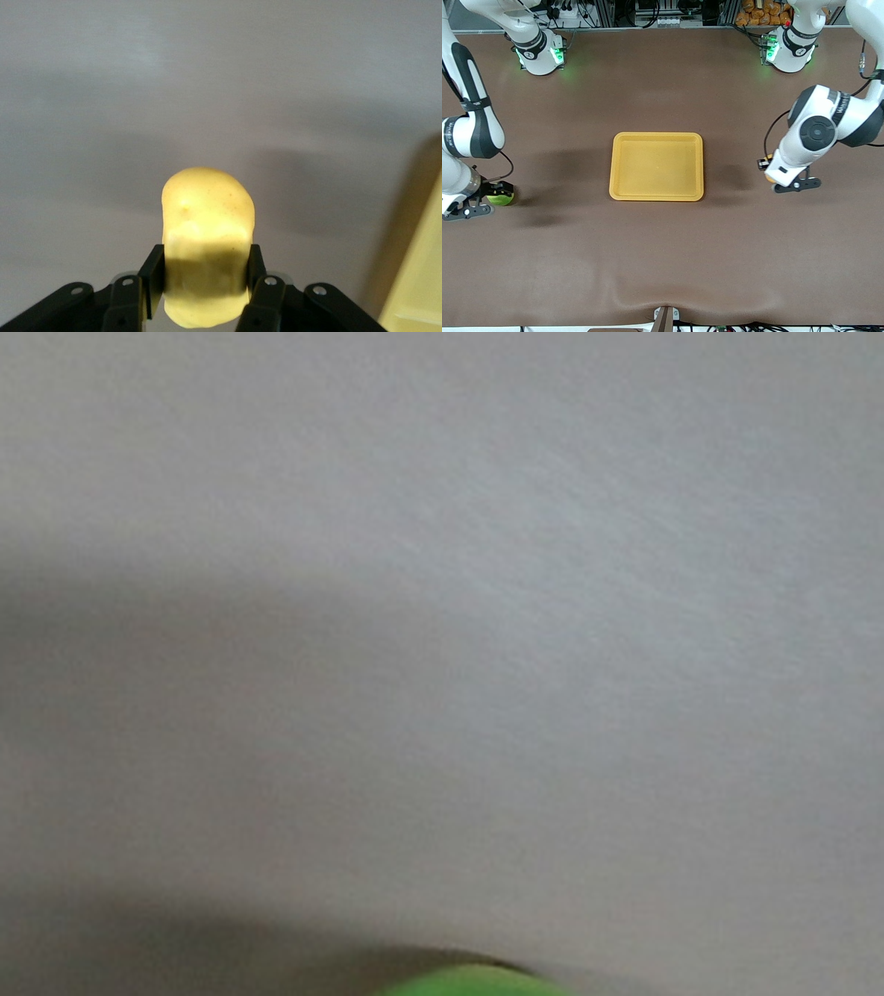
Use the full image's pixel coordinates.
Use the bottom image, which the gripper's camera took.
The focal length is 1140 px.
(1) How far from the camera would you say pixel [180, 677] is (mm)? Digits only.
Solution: 249
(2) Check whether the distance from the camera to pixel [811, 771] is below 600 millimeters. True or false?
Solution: True
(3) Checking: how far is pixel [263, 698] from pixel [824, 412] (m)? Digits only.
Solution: 0.138
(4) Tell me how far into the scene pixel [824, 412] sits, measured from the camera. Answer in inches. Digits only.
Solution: 10.2
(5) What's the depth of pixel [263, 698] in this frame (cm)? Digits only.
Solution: 25.1
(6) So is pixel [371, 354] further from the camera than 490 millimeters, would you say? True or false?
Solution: False
